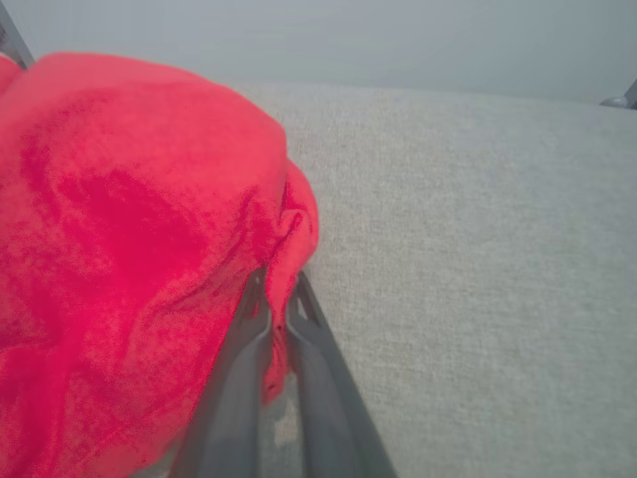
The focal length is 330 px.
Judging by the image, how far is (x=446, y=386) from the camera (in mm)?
125

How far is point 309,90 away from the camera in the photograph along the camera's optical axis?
273mm

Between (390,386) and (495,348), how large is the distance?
45 millimetres

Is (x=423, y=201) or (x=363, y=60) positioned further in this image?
(x=363, y=60)

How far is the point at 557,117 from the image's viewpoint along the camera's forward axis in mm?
246

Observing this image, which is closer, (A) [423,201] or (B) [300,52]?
(A) [423,201]

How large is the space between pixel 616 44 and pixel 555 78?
0.252 feet

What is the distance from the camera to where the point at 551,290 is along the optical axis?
0.494 ft

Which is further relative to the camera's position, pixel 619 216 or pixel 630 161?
pixel 630 161

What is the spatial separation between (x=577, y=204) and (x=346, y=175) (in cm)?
12.3

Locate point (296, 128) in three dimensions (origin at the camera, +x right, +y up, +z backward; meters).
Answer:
(-0.016, 0.077, -0.231)

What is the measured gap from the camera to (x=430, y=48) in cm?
49.5

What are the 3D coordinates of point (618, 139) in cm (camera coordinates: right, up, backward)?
(19.6, 6.6, -22.9)

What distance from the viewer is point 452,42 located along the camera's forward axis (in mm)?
486

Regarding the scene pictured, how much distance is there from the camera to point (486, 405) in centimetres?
12.1

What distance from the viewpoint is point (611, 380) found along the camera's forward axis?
12.7 centimetres

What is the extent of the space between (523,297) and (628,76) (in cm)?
57.8

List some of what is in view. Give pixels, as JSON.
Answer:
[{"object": "red garment", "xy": [79, 232]}]
